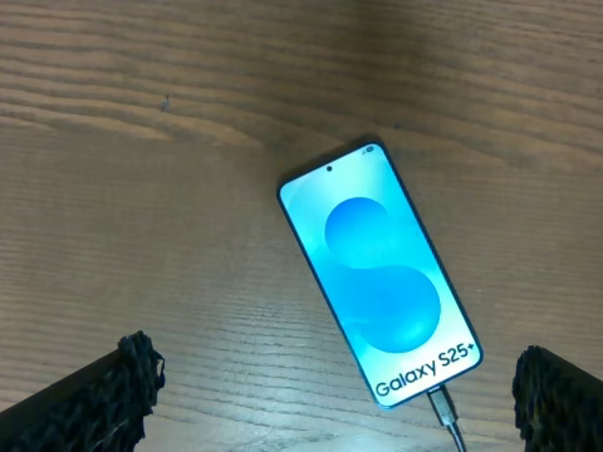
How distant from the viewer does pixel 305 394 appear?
26.2 centimetres

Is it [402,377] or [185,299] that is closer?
[402,377]

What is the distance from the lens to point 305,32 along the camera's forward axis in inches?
10.71

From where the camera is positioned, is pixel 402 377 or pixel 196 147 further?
pixel 196 147

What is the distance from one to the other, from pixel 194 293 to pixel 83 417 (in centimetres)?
19.7

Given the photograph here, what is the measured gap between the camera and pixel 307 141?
26.9cm

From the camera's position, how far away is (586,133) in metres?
0.26

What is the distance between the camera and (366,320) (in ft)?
0.83

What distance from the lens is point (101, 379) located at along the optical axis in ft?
0.26

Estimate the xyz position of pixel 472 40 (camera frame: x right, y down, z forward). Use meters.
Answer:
(0.115, -0.125, 0.264)

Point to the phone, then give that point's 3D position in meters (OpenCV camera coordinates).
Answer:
(380, 279), at (0.050, 0.034, 0.254)

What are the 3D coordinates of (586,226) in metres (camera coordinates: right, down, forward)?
(0.189, 0.000, 0.254)

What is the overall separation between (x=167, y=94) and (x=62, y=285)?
142 millimetres

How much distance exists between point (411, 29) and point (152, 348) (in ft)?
0.88

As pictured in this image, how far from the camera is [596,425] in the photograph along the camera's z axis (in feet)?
0.21

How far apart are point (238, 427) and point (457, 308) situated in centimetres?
15.9

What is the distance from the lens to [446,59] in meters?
0.27

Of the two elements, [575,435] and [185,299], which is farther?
[185,299]
